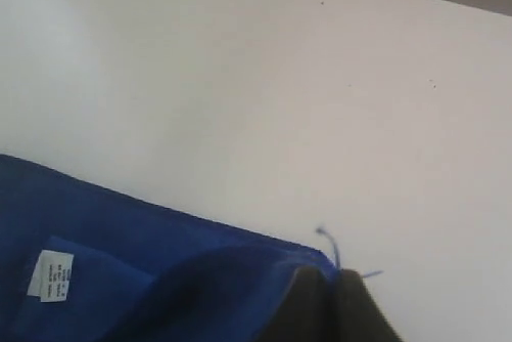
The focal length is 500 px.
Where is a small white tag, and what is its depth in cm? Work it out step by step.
Location: (51, 278)
Edges: (46, 301), (54, 252)
Size in the image = sqrt((54 - 46)^2 + (301 - 252)^2) = 50 px
Physical size: about 2.9 cm
Distance from the camera = focal length * physical size / size in the image = 500 * 2.9 / 50 = 29.0 cm
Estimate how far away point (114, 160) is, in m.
0.35
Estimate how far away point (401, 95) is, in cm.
37.3
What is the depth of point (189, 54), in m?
0.40
